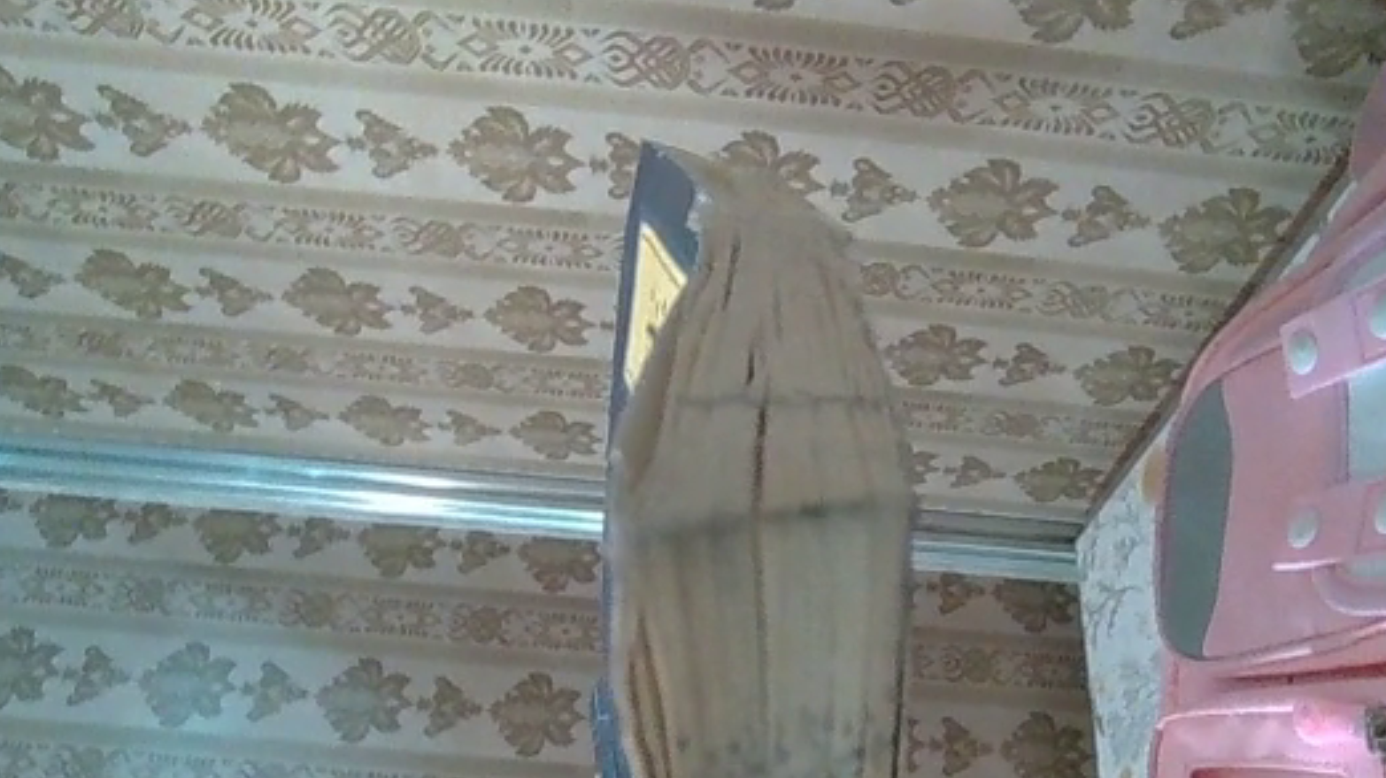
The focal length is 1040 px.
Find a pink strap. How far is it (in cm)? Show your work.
Position in the image: (1368, 516)
Opposite edges: (1351, 485), (1368, 555)
Size in pixels = sqrt((1368 - 1351)^2 + (555 - 485)^2) = 72 px
Physical size ≈ 2.2 cm
Distance from the camera = focal length * physical size / size in pixels = 1040 * 2.2 / 72 = 31.8 cm
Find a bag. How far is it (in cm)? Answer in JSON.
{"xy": [1379, 742], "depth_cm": 27.2}
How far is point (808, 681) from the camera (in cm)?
5.6
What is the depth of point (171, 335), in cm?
73.0
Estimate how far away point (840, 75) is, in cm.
52.1
